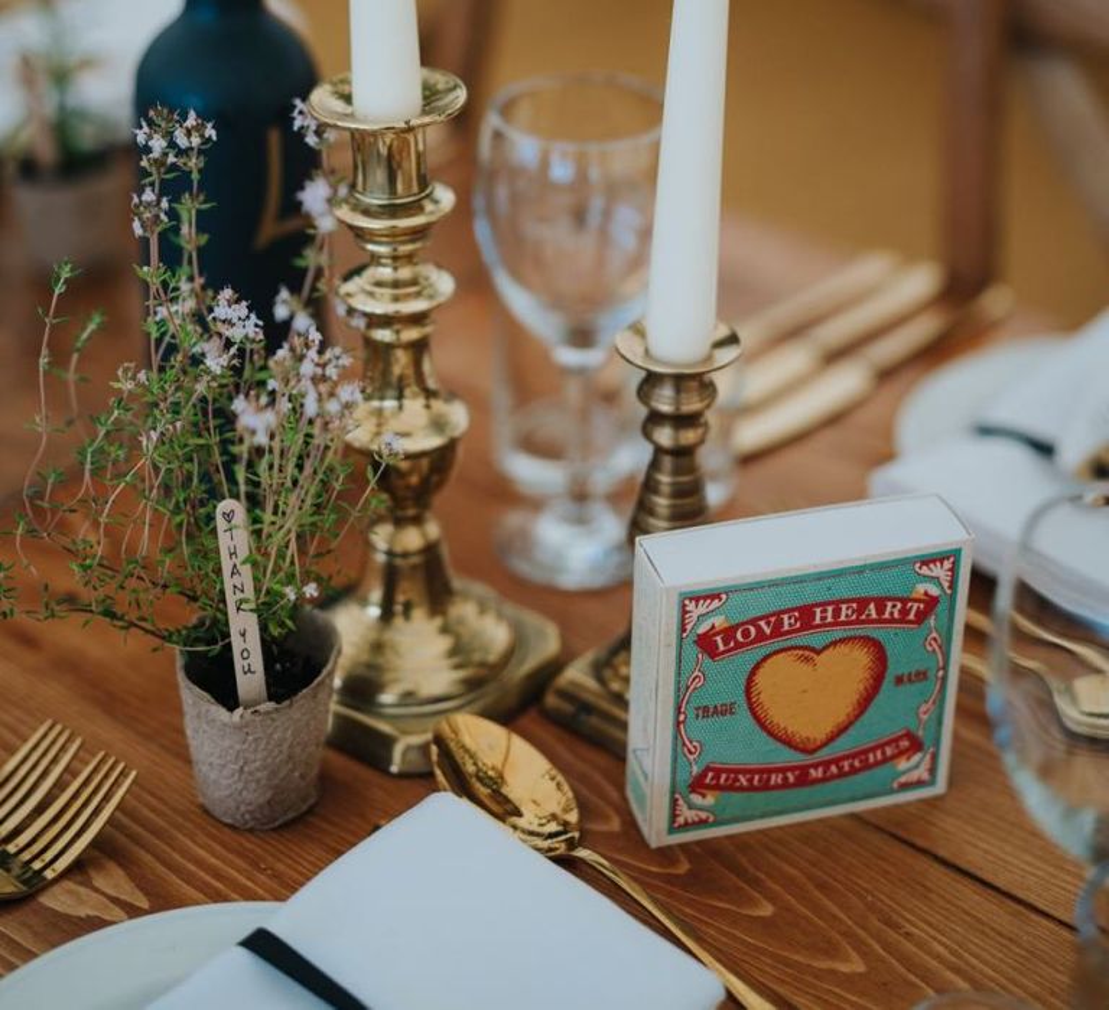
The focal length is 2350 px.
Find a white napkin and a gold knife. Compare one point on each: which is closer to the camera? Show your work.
White napkin: at (1008, 507), depth ≈ 79.9 cm
Gold knife: at (862, 371), depth ≈ 94.2 cm
Comparison: 79.9 < 94.2
Closer: white napkin
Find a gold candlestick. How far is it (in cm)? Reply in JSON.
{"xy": [402, 393], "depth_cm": 72.6}
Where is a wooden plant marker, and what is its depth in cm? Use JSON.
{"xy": [240, 602], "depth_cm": 66.4}
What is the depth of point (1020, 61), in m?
1.091
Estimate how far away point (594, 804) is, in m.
0.722
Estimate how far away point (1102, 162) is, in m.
1.099
